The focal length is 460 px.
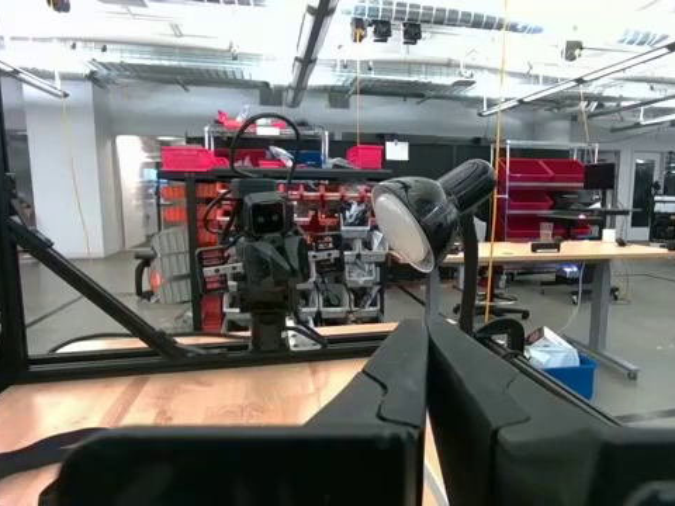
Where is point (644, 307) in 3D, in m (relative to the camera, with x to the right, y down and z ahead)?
(2.867, 0.506, 3.991)

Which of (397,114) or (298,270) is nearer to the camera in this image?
(298,270)

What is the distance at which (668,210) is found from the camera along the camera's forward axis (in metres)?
4.982

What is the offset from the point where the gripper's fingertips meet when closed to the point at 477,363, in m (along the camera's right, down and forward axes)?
(0.003, 0.000, -0.033)

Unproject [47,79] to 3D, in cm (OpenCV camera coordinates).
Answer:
(-296.2, -178.1, 493.2)

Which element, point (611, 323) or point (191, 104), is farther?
point (191, 104)

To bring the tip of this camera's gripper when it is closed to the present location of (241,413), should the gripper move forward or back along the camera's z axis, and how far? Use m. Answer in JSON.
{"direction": "forward", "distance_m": 0.467}

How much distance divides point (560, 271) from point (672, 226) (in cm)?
213.6

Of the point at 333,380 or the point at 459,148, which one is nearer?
the point at 333,380

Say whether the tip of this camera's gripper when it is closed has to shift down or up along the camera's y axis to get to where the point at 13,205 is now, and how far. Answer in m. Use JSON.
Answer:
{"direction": "up", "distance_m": 0.083}

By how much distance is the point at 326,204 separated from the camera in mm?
2326

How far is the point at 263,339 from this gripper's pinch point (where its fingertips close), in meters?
0.656

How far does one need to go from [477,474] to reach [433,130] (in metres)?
5.376

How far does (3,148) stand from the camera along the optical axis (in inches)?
25.38

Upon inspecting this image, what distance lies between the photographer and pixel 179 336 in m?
0.816

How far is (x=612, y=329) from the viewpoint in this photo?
11.146ft

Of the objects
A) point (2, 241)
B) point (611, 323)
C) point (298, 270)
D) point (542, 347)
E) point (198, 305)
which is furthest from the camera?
point (611, 323)

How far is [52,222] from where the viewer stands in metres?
5.016

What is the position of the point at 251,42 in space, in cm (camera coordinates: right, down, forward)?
(-83.1, -204.7, 452.5)

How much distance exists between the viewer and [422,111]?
5.105m

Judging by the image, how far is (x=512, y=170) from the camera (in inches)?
157.89

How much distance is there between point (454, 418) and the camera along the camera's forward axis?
7.4cm

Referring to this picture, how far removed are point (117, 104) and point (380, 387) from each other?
18.852 ft

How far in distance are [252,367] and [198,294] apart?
1.949m

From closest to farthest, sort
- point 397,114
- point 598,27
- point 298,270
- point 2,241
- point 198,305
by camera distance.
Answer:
point 298,270 < point 2,241 < point 198,305 < point 598,27 < point 397,114

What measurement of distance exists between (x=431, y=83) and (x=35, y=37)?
12.308 ft

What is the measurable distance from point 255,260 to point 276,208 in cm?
7.2
